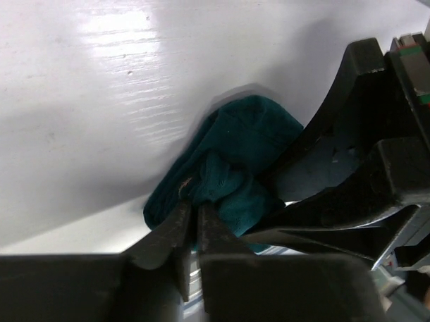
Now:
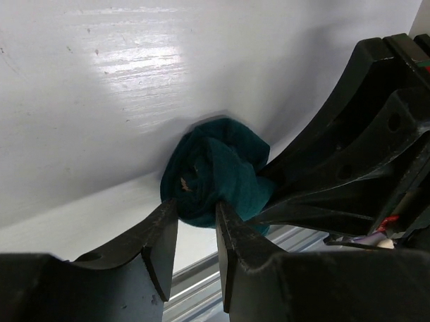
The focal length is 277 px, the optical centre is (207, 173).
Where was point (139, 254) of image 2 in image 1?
on the gripper
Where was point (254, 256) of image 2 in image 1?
on the gripper
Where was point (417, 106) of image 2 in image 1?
moved
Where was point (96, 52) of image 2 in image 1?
out of view
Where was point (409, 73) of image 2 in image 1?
moved
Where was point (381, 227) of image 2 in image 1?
moved
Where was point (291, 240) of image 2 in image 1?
hidden
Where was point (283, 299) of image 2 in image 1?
on the gripper
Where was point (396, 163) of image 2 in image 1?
moved
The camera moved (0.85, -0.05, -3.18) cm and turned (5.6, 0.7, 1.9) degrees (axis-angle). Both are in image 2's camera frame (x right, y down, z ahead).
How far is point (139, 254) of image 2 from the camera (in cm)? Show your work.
Same point in image 1: it moves with the camera, so can't triangulate
Estimated depth ~ 7.6 cm
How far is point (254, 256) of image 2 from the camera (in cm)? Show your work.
Same point in image 1: it moves with the camera, so can't triangulate
Estimated depth ~ 7.2 cm
